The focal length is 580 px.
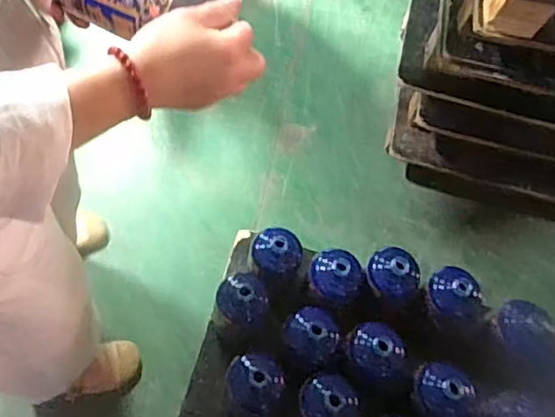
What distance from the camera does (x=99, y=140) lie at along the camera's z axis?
1.332m

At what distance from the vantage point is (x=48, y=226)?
0.693 meters

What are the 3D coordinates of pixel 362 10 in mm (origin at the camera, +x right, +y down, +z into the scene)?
(260, -626, 1790)

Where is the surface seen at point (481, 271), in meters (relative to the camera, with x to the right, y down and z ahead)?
(0.469, 0.135, 1.468)

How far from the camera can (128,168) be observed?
1370 mm

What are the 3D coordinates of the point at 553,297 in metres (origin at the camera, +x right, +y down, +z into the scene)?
(0.607, 0.184, 1.427)

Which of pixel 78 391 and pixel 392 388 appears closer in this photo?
pixel 392 388

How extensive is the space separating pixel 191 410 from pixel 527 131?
3.223 feet

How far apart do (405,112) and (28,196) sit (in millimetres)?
1217

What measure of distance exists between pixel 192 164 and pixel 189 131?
0.092 m

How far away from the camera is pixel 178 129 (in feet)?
4.770

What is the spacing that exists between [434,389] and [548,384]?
0.533ft

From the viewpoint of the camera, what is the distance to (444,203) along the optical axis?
151.9 centimetres

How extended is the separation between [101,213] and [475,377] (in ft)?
2.762

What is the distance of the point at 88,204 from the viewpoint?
1.333 metres

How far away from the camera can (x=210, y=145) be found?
1471 millimetres

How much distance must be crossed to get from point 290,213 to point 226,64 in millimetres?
1013

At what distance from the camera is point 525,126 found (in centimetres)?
141.5

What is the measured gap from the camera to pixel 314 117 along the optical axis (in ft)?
5.502
